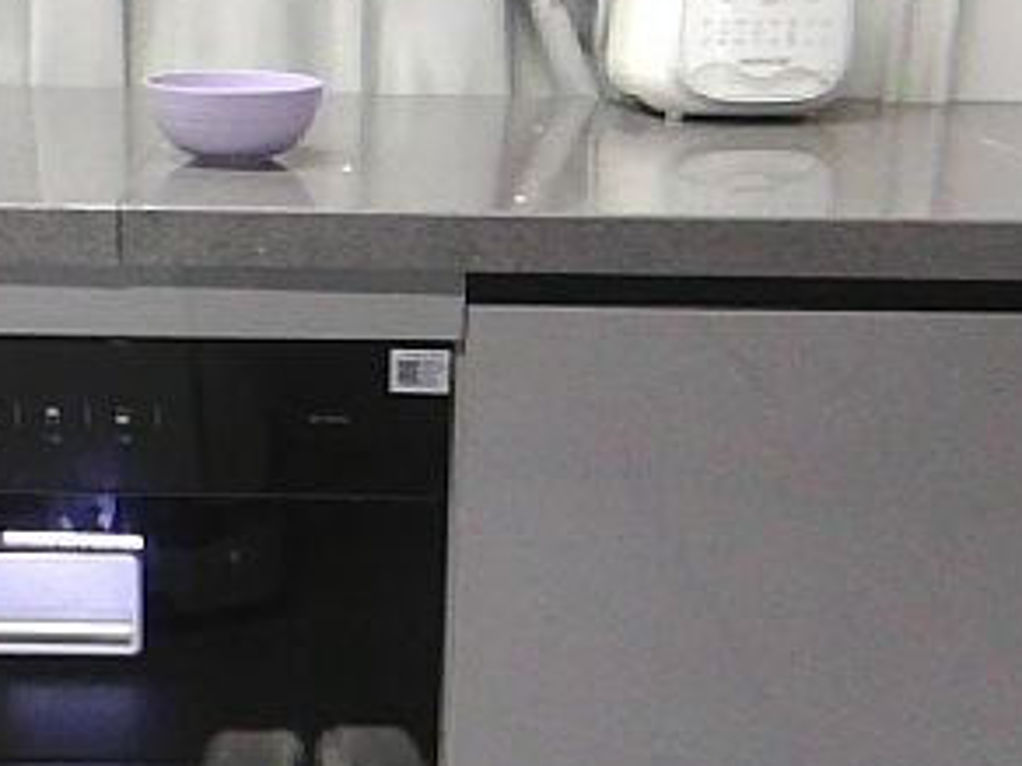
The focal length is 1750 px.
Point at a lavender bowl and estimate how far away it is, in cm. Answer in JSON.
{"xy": [218, 113], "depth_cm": 124.2}
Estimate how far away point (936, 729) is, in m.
1.208
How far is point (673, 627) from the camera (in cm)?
122.8
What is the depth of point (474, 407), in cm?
118.0
